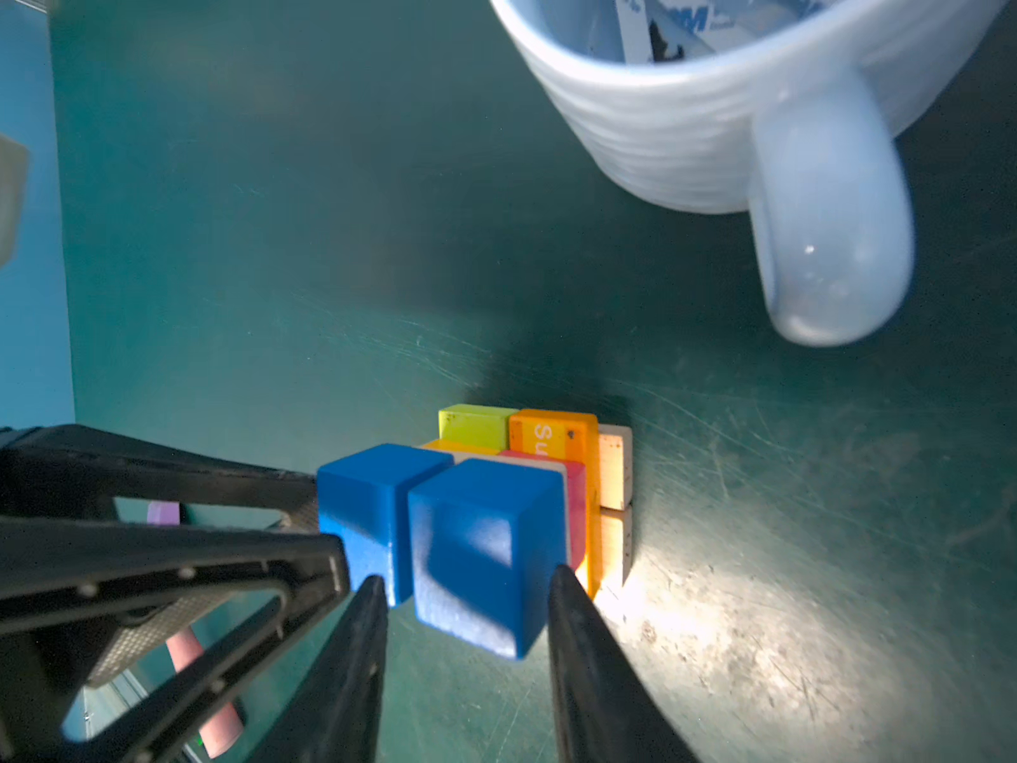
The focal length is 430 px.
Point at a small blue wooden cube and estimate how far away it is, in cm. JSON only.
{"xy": [487, 522], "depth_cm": 9.3}
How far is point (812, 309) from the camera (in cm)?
7.5
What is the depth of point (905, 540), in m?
0.119
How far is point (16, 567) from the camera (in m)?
0.073
